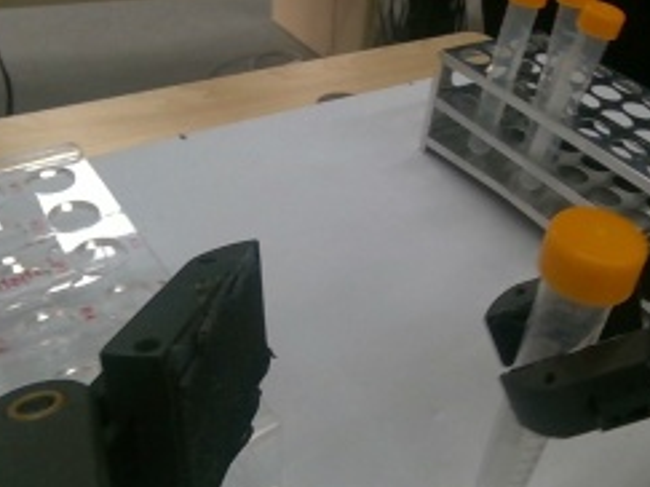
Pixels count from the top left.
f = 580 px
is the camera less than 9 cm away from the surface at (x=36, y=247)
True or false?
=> false
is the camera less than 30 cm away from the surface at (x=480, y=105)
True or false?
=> false
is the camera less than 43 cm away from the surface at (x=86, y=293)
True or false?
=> true
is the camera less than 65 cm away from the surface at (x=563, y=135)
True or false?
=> true
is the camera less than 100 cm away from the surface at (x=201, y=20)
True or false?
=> false
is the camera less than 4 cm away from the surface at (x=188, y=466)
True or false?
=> false
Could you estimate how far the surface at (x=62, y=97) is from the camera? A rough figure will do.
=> The image puts the surface at (x=62, y=97) at a depth of 178 cm.
